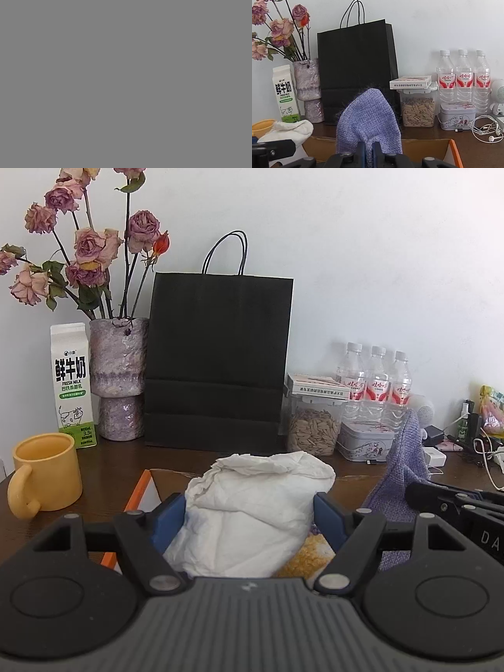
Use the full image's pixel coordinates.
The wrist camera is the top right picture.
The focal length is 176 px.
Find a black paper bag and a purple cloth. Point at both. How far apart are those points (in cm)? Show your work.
Black paper bag: at (356, 69), depth ≈ 52.6 cm
Purple cloth: at (370, 121), depth ≈ 15.3 cm
Offset in the image plane ≈ 12.8 cm
Depth offset = 52.6 − 15.3 = 37.3 cm
Distance = √(offset in the image plane² + depth offset²) = √(12.8² + 37.3²) = 39.4 cm
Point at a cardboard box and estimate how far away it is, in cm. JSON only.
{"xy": [450, 146], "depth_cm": 26.0}
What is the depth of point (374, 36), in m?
0.478
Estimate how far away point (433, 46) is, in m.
0.527
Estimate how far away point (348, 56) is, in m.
0.526
